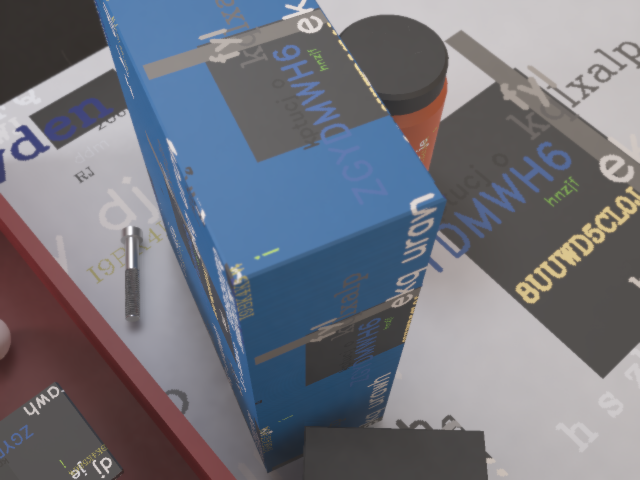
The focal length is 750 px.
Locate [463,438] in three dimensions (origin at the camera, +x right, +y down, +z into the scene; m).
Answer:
(0.061, 0.084, 0.319)

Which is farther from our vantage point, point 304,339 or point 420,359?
point 420,359

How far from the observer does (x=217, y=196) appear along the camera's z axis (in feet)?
0.675

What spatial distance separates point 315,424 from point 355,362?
0.060 m

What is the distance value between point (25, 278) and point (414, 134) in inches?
8.93

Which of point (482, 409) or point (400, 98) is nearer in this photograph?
point (400, 98)

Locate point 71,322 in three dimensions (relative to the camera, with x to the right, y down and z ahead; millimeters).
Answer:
(-133, 44, 404)

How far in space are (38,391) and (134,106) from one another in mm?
175

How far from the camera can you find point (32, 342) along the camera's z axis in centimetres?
39.8

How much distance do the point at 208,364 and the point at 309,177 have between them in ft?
0.695

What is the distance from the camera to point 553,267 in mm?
429

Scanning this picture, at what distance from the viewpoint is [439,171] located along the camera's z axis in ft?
1.516

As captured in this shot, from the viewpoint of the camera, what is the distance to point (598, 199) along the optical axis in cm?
45.4

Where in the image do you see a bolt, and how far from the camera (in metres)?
(132, 271), 0.413 metres

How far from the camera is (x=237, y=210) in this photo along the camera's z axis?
20.4 centimetres

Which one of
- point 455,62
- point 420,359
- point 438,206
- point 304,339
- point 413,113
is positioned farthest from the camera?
point 455,62

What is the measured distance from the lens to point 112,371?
0.390 m

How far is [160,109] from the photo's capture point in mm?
221
